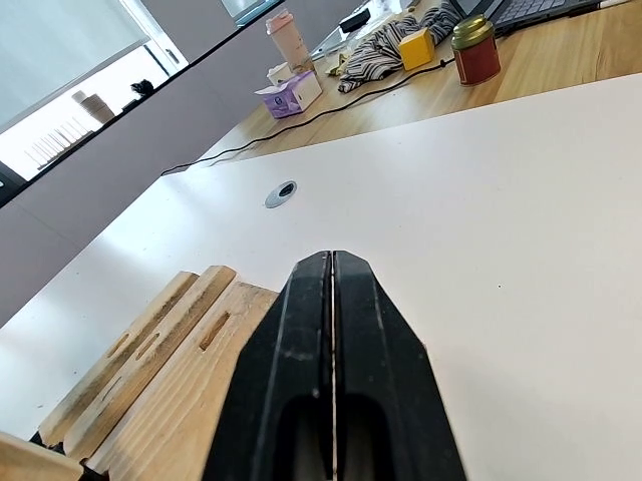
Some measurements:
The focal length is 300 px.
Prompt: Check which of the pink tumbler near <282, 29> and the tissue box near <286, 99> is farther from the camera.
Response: the pink tumbler

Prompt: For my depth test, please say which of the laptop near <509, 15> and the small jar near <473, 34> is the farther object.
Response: the laptop

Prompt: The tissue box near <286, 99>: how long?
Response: 15.1 centimetres

